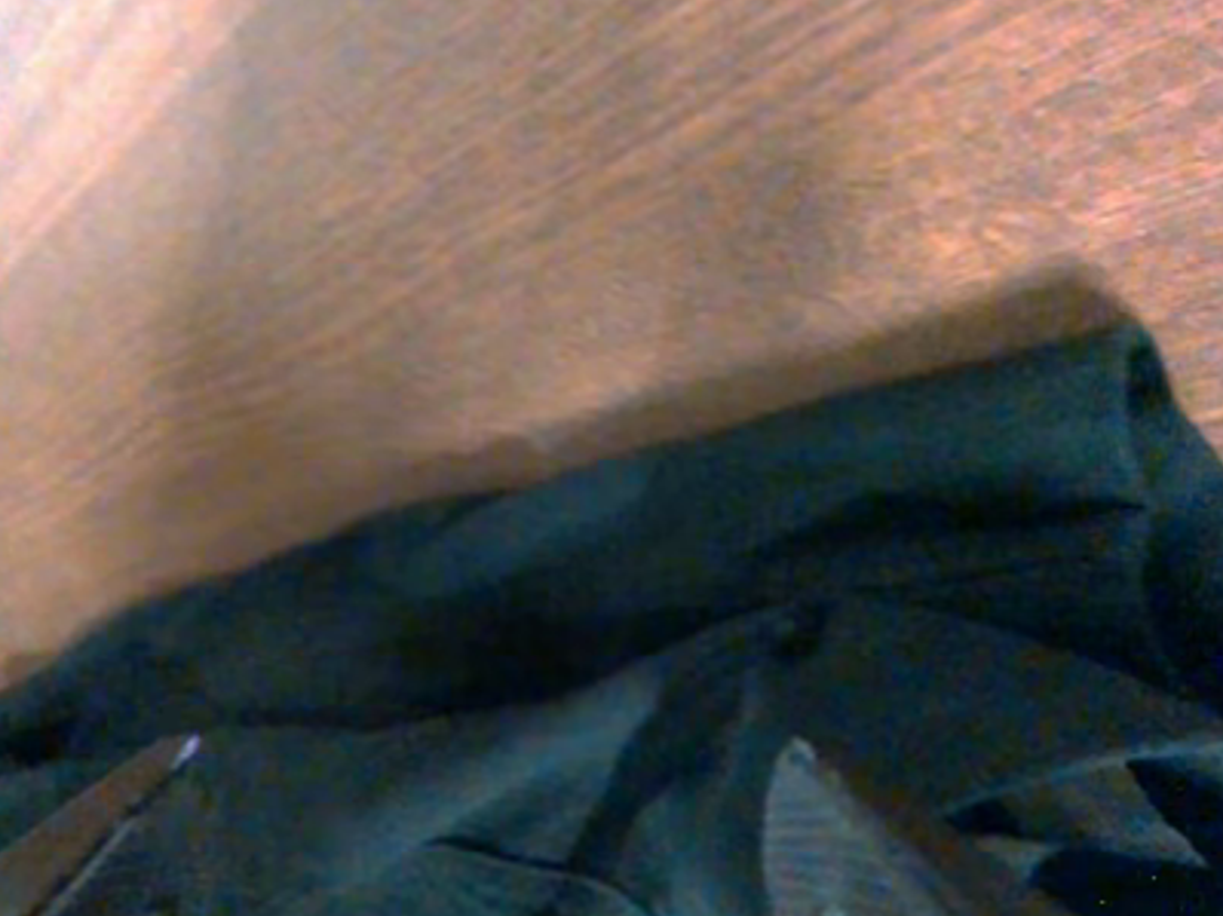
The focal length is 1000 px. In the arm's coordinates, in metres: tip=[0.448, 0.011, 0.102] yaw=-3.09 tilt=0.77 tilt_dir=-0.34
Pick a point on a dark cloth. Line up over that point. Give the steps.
Dark cloth: at (945, 577)
Spot straight below the gripper: (886, 556)
Offset right in the picture ~ 0.010 m
Offset up in the picture ~ -0.002 m
Picture right, in the arm's axes = (cos(yaw), sin(yaw)) = (cos(-3.09), sin(-3.09)) = (-0.999, -0.052)
Picture up, in the arm's axes = (-sin(yaw), cos(yaw)) = (0.052, -0.999)
Move = offset right * picture right + offset up * picture up = 0.010 * (-0.999, -0.052) + (-0.002) * (0.052, -0.999) = (-0.010, 0.001) m
Goal = tip + move = (0.448, 0.011) + (-0.010, 0.001) = (0.438, 0.012) m
Distance to move = sqrt((-0.010)**2 + 0.001**2) = 0.010 m
Lined up to begin with (within 0.02 m)? 0.010 < 0.02, so yes
